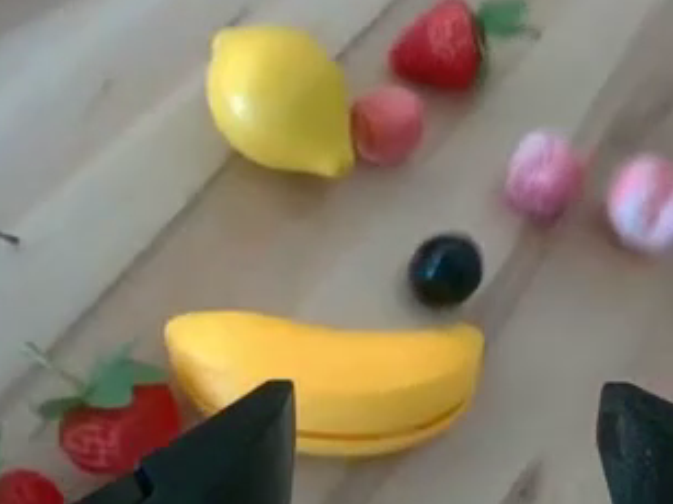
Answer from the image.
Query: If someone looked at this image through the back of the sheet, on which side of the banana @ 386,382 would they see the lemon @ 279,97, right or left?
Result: right
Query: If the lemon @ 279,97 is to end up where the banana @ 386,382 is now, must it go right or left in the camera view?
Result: right
